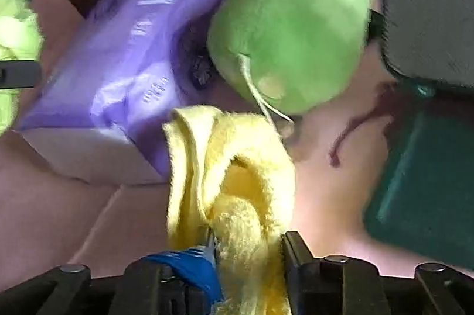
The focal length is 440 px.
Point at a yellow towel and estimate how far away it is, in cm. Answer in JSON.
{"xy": [232, 196], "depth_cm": 13.4}
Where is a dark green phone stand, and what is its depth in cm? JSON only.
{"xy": [461, 125], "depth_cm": 19.5}
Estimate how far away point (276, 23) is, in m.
0.194
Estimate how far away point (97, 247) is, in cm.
24.5
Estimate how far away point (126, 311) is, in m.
0.070
